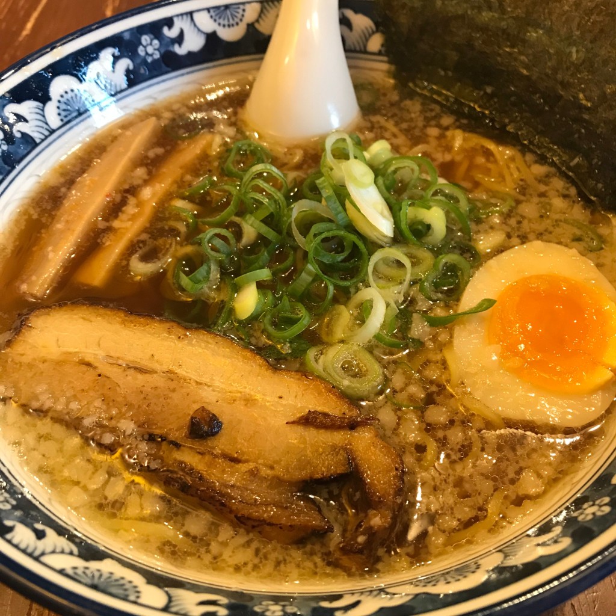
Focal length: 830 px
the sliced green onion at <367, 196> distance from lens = 0.207 m.
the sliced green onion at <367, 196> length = 0.022 m.
